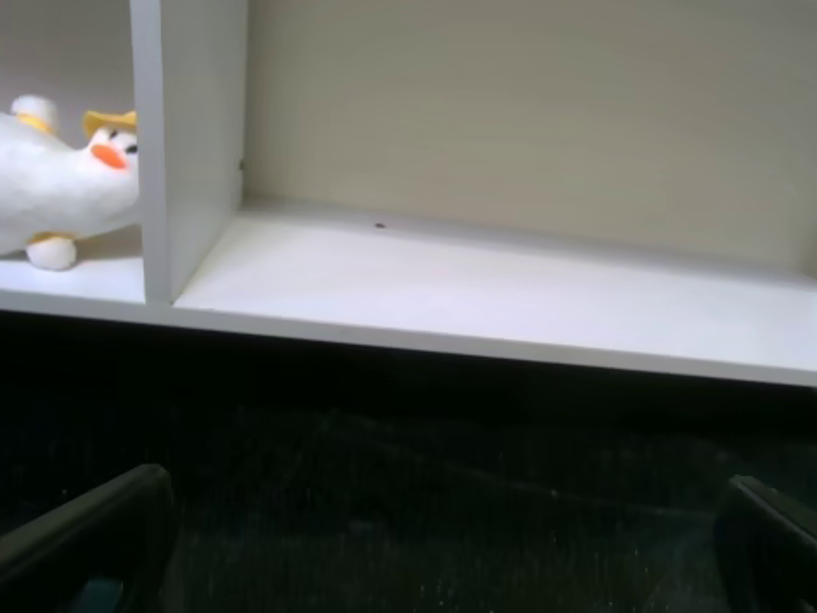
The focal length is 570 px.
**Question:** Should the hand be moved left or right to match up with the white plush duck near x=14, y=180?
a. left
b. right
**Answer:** a

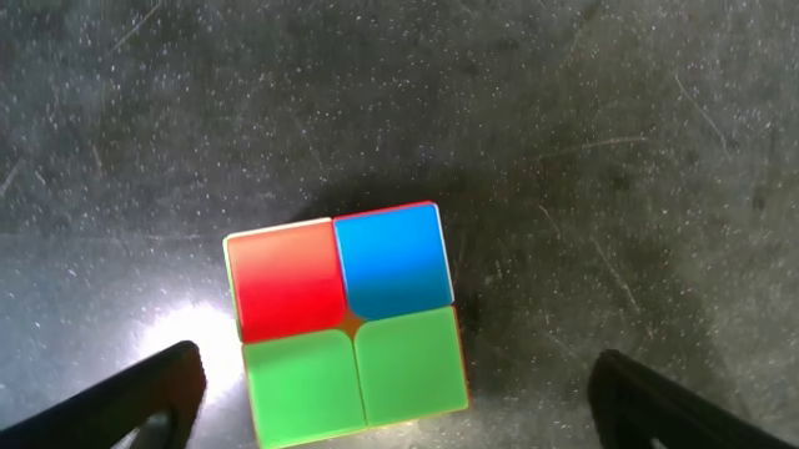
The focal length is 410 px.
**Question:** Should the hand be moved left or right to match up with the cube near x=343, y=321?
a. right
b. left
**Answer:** b

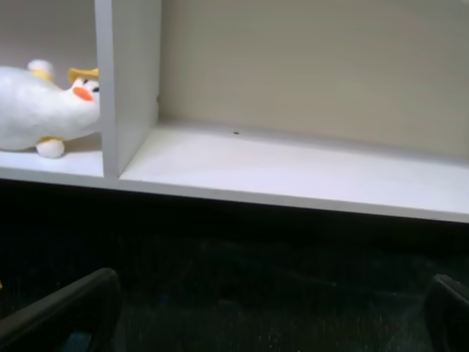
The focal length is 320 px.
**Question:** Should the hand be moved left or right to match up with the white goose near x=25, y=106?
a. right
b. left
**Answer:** b

